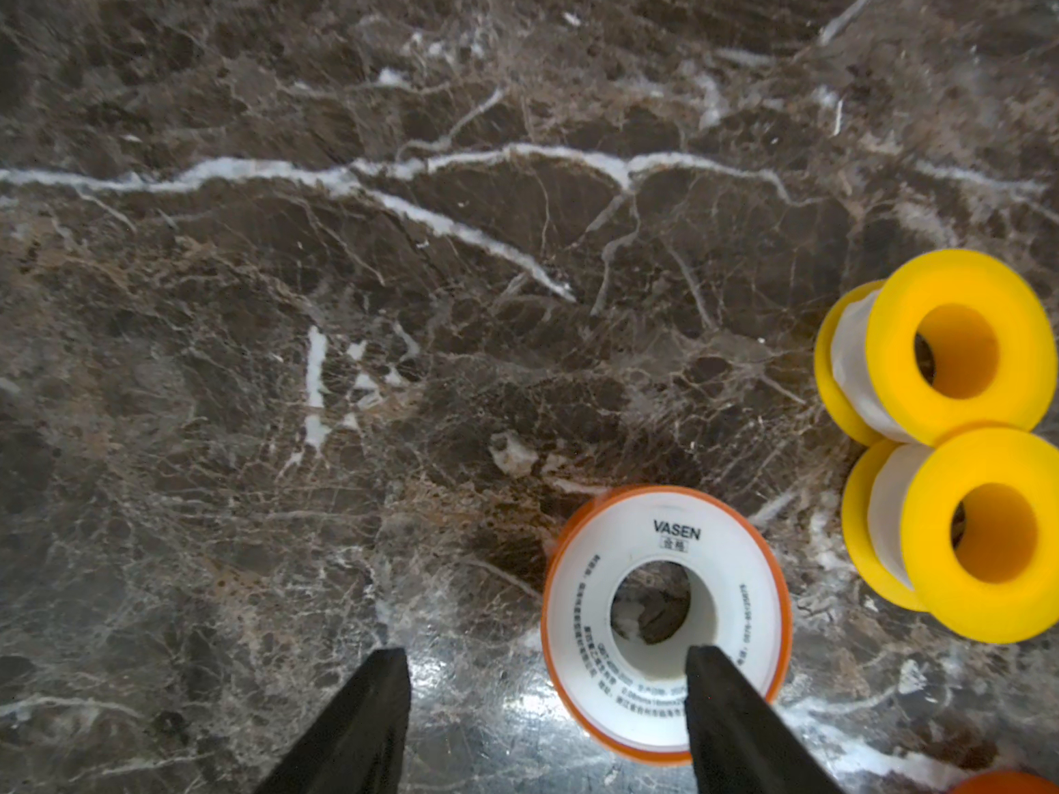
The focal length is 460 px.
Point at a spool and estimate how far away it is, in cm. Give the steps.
Position in the image: (619, 681)
Edges: (557, 693), (762, 539)
Apparent span = sqrt((762 - 557)**2 + (693 - 539)**2) = 256 px
Real span ~ 7.2 cm
Distance = focal length * real span / apparent span = 460 * 7.2 / 256 = 12.9 cm
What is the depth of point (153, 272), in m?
0.16
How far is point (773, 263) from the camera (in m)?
0.16
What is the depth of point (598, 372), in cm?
16.0
